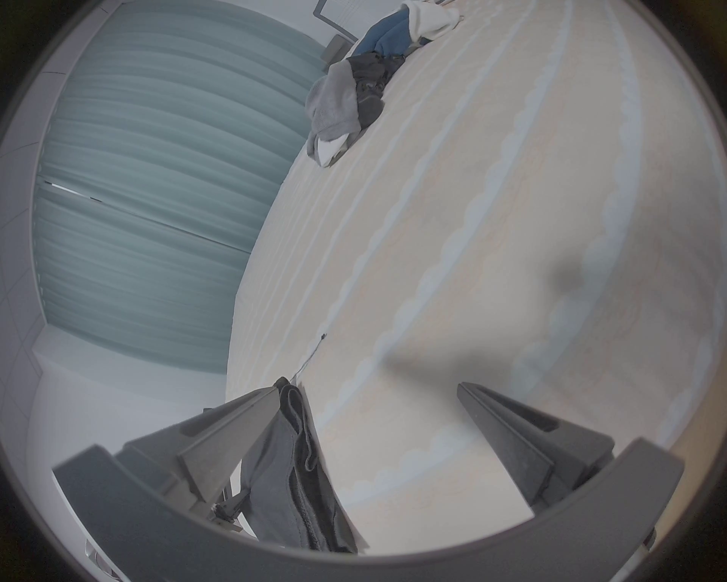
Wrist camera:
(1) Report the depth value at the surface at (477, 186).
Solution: 111 millimeters
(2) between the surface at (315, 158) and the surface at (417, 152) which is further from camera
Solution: the surface at (315, 158)
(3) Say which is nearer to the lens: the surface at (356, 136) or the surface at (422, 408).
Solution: the surface at (422, 408)
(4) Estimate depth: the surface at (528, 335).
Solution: 73 millimeters
